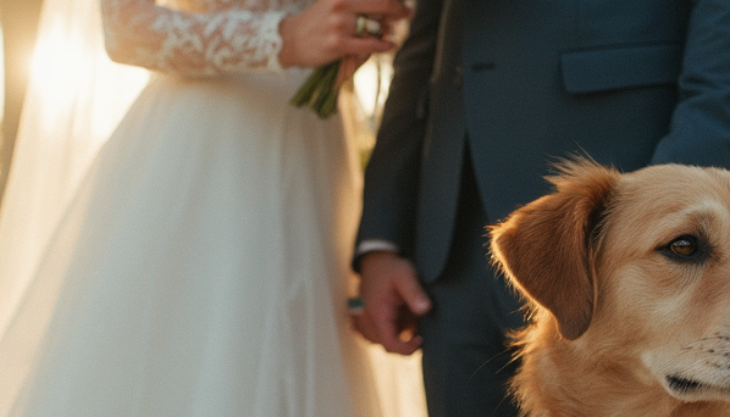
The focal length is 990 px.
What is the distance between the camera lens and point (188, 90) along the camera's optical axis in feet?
8.59

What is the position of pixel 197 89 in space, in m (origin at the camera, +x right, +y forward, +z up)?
(-0.43, 2.61, 0.30)

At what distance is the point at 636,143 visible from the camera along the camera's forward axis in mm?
2174

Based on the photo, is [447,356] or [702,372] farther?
[447,356]

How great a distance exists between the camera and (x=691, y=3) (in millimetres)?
2174

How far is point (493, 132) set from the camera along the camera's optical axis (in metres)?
2.26

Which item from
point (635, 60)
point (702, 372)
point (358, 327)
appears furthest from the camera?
point (358, 327)

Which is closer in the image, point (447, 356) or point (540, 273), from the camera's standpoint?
point (540, 273)

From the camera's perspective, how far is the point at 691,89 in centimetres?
201

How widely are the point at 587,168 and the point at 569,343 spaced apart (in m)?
0.37

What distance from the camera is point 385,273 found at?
248 cm

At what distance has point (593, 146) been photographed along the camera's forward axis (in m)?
2.20

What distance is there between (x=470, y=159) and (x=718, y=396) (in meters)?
0.86

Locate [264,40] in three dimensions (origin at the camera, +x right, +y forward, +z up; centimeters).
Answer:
(-24, 241, 40)

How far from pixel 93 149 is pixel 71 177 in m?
0.10

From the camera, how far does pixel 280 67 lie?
2444mm

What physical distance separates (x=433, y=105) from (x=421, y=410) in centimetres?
97

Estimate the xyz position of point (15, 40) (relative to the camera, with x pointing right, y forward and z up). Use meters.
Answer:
(-1.98, 5.81, 0.95)

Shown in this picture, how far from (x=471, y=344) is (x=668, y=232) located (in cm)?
60

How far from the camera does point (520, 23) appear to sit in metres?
2.24

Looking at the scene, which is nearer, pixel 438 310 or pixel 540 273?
pixel 540 273

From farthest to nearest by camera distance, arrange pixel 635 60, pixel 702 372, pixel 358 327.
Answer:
pixel 358 327 > pixel 635 60 > pixel 702 372

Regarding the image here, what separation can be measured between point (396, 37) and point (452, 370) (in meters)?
0.89
